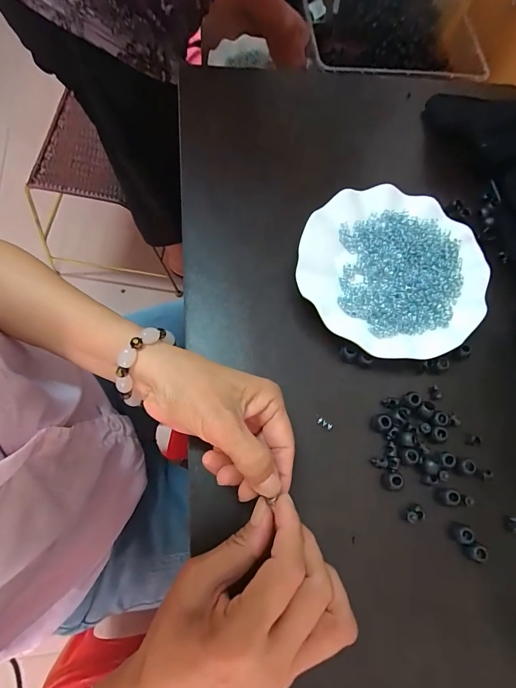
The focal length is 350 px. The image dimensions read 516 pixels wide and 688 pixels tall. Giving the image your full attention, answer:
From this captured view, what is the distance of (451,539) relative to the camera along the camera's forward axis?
0.280 m

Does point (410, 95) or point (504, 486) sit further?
point (410, 95)

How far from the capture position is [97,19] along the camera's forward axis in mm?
436

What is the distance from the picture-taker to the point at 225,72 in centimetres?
44.5

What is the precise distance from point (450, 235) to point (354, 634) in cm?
34.8

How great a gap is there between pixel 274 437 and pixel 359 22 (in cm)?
93.9

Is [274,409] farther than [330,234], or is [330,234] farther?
[330,234]

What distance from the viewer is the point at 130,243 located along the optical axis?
3.433 feet

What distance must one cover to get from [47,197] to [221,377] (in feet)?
2.787

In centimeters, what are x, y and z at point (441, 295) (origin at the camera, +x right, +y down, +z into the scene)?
(18.0, -4.5, 33.5)

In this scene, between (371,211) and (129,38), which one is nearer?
(371,211)

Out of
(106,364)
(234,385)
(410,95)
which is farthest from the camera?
(410,95)

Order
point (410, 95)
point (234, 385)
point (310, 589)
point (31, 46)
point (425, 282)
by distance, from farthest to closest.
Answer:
point (31, 46), point (410, 95), point (425, 282), point (234, 385), point (310, 589)

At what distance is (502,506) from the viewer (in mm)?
291

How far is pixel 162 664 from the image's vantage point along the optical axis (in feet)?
0.588

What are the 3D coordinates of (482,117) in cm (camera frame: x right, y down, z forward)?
(26.9, -26.6, 41.8)

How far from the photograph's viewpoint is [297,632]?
0.172 meters

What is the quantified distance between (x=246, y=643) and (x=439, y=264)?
342 mm

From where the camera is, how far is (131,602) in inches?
15.25

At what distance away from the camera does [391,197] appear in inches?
14.36

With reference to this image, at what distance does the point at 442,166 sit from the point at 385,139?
85mm

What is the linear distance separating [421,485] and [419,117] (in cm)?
46.1

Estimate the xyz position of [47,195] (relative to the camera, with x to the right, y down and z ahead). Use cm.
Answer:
(-47.5, -33.3, 85.3)
